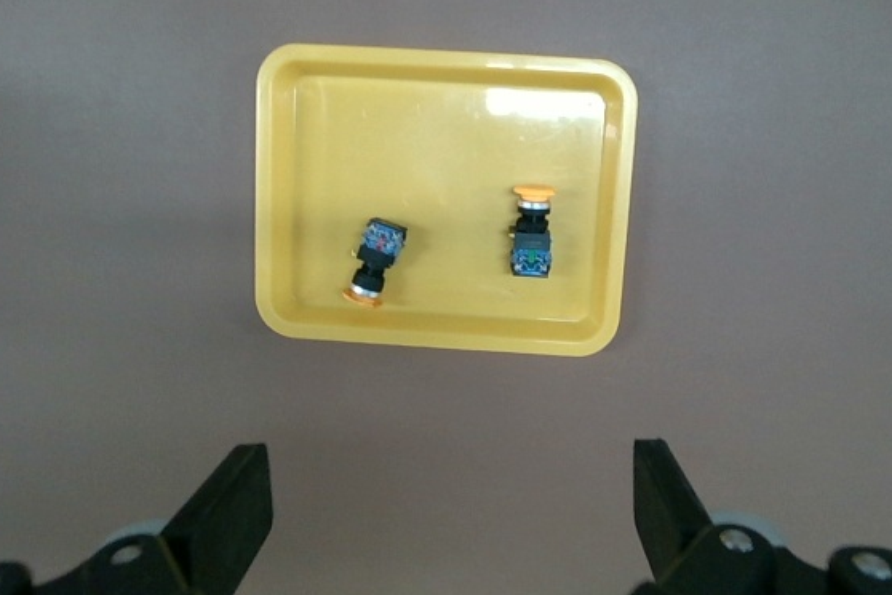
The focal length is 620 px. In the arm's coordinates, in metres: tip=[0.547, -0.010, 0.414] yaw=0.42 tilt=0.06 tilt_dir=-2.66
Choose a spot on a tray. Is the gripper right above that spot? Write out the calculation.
Tray: at (419, 139)
Where the gripper would land: (504, 237)
Offset right in the picture: about -0.077 m
Offset up in the picture: about 0.090 m
Picture right, in the arm's axes = (cos(yaw), sin(yaw)) = (cos(0.42), sin(0.42)) = (0.913, 0.408)
Picture up, in the arm's axes = (-sin(yaw), cos(yaw)) = (-0.408, 0.913)
Move = offset right * picture right + offset up * picture up = -0.077 * (0.913, 0.408) + 0.090 * (-0.408, 0.913) = (-0.107, 0.051) m
New position = tip + move = (0.547, -0.010) + (-0.107, 0.051) = (0.440, 0.041) m
Length of the move = sqrt((-0.107)^2 + 0.051^2) = 0.119 m
Lined up (within 0.02 m)? 0.119 >= 0.02, so no
